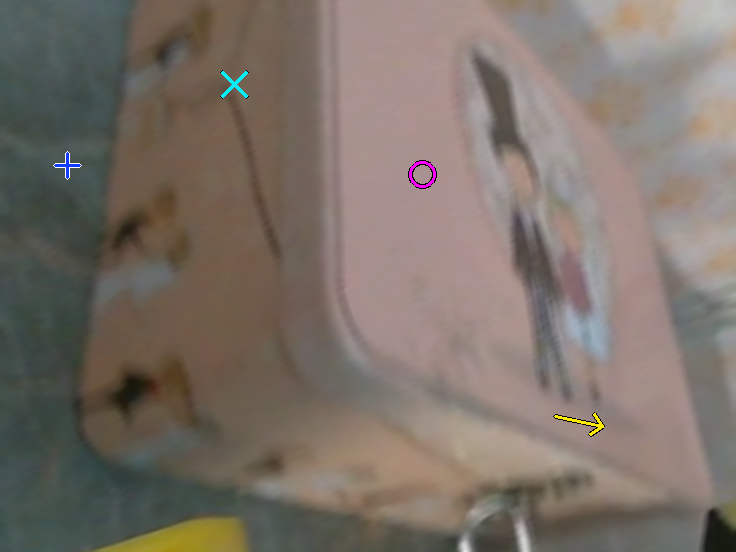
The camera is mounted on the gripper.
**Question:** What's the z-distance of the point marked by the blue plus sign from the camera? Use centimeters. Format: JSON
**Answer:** {"answer_cm": 24.4}

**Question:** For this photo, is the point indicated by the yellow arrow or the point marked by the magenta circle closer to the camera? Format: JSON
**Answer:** {"answer": "point marked by the magenta circle"}

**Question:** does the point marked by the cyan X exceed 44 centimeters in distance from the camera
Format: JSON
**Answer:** {"answer": false}

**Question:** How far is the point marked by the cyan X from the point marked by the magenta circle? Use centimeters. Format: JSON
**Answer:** {"answer_cm": 5.5}

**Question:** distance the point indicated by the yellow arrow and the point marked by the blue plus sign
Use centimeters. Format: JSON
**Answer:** {"answer_cm": 17.8}

